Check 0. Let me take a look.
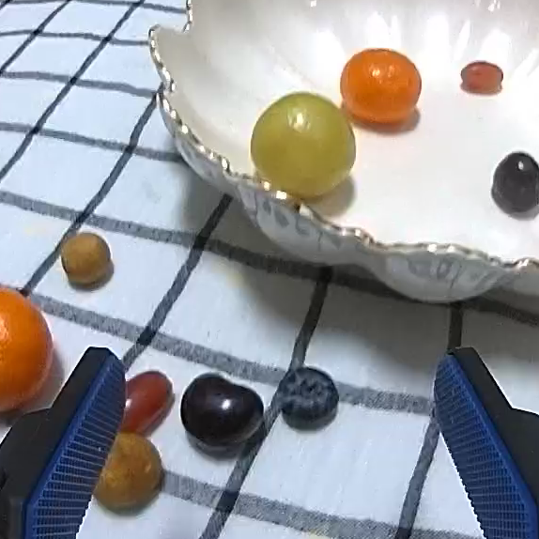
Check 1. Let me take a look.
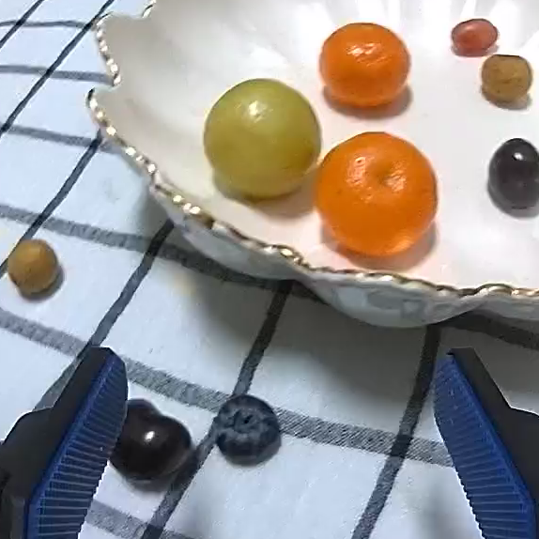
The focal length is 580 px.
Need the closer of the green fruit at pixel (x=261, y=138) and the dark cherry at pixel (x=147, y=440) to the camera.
The dark cherry.
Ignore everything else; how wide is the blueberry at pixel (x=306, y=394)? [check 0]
2.3 cm.
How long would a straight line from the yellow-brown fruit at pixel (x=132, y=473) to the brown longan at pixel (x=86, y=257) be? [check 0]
10.1 cm.
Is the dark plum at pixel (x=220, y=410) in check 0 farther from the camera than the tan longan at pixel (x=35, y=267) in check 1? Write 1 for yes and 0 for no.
0
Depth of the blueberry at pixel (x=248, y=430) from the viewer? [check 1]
17.4 cm.
